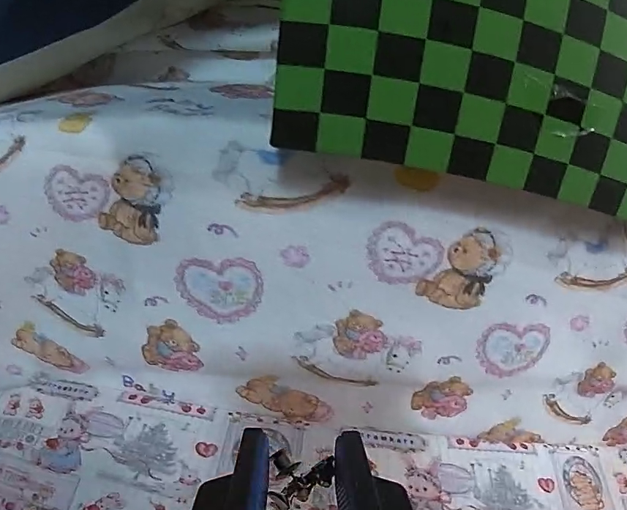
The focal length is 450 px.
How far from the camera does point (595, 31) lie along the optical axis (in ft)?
0.335

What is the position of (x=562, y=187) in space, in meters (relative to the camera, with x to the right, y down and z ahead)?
(0.080, -0.024, 0.129)

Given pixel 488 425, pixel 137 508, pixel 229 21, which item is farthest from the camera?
pixel 229 21

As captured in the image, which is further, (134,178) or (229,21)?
(229,21)

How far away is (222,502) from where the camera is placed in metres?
0.081

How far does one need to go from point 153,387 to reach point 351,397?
3.94 inches

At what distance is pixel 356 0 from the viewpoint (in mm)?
108

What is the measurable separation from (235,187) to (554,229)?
0.400ft

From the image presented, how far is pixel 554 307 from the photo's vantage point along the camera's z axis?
0.575 feet

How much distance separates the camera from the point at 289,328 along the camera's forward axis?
187 mm

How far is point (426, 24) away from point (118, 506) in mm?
206

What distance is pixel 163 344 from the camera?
0.644 feet

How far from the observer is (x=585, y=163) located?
12.4 cm

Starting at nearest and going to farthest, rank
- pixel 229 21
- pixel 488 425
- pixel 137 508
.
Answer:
pixel 137 508
pixel 488 425
pixel 229 21

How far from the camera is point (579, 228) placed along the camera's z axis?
156 millimetres

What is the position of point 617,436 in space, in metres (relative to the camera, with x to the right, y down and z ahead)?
(0.188, 0.101, 0.212)

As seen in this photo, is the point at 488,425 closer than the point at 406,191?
No

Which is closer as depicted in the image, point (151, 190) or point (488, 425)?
point (151, 190)

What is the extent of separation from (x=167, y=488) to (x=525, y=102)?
0.652 ft

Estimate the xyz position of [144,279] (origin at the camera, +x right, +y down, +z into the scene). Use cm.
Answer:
(-7.1, 0.9, 18.0)

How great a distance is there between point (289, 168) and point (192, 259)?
2.12 inches

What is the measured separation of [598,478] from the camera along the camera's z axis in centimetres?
19.1

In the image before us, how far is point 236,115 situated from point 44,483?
0.591 feet
